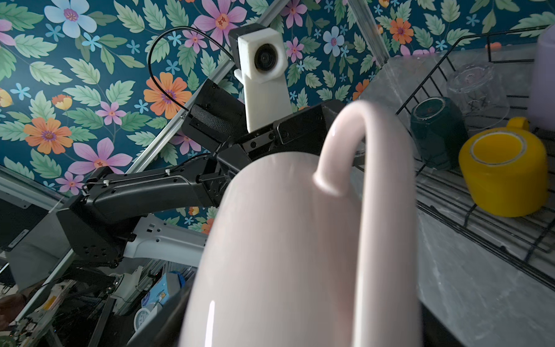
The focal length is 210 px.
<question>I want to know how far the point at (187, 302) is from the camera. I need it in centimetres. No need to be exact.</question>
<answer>8</answer>
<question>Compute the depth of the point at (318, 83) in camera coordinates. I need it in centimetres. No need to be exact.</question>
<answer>73</answer>
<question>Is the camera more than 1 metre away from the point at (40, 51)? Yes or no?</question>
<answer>No.</answer>
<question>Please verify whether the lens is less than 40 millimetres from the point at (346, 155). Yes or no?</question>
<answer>No.</answer>
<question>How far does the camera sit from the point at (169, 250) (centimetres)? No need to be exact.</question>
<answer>41</answer>
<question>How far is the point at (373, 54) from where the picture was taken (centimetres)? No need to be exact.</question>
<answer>74</answer>
